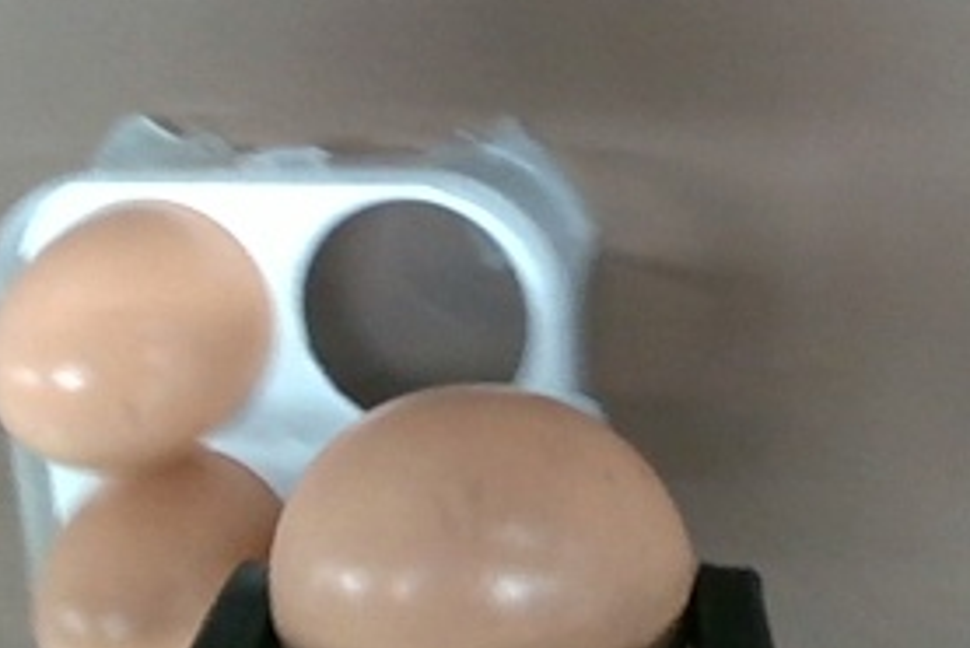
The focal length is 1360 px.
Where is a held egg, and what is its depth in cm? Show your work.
Position in the image: (485, 569)
Endpoints: (272, 552), (684, 618)
Apparent size = √((684 − 272)² + (618 − 552)²) = 417 px
True size ≈ 4.4 cm
Distance = focal length × true size ÷ apparent size = 1360 × 4.4 ÷ 417 = 14.4 cm
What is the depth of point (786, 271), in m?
0.25
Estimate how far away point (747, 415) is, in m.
0.25
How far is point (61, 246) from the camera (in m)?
0.21
